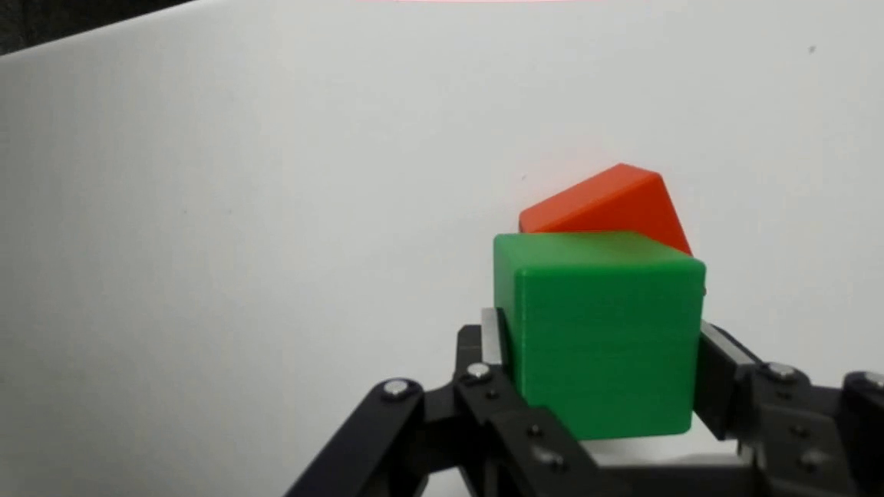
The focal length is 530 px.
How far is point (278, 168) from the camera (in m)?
0.225
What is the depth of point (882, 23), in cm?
21.0
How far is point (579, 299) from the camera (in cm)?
13.9
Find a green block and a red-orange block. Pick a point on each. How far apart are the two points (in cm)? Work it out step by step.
Green block: at (598, 290), depth ≈ 13.9 cm
Red-orange block: at (618, 200), depth ≈ 18.1 cm
Gap in the image plane ≈ 3.4 cm
Depth gap = 18.1 - 13.9 = 4.2 cm
Distance = √(gap in the image plane² + depth gap²) = √(3.4² + 4.2²) = 5.4 cm
